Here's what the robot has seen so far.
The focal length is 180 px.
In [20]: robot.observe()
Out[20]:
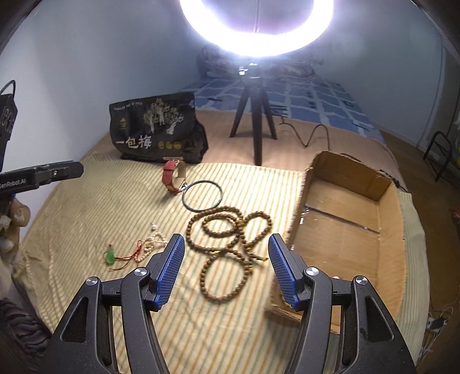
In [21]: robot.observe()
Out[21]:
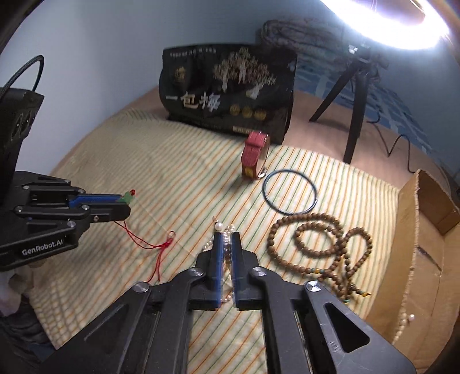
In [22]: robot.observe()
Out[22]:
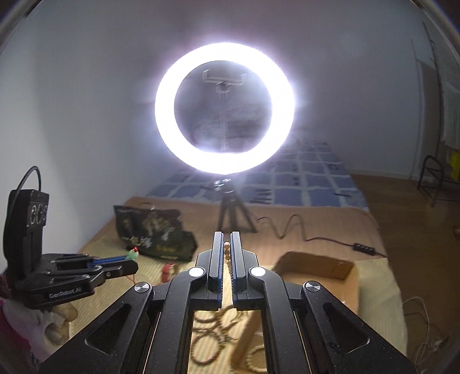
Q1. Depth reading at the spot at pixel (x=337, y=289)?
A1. about 27 centimetres

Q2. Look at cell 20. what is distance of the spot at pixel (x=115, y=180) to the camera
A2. about 34 centimetres

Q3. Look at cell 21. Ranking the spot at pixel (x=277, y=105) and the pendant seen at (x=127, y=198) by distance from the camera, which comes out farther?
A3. the spot at pixel (x=277, y=105)

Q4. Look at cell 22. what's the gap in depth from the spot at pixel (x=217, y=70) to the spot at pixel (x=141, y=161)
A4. about 54 centimetres

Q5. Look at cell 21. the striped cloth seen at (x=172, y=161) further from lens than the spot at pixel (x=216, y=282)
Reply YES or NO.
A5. YES

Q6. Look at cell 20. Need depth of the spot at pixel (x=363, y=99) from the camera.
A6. about 106 centimetres

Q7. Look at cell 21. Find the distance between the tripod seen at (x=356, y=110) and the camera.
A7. about 20 centimetres

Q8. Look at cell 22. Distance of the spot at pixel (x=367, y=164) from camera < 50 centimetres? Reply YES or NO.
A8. NO

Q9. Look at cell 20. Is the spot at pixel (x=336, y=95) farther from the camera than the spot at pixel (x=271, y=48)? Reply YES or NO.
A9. YES

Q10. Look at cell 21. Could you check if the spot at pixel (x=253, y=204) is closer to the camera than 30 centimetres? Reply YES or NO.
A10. YES

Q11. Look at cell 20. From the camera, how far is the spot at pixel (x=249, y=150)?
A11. about 39 centimetres

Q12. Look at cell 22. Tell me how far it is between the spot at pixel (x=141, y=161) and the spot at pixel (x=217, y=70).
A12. about 68 centimetres

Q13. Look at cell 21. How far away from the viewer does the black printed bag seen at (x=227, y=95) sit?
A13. about 24 centimetres

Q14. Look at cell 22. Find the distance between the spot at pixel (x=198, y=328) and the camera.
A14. about 26 centimetres

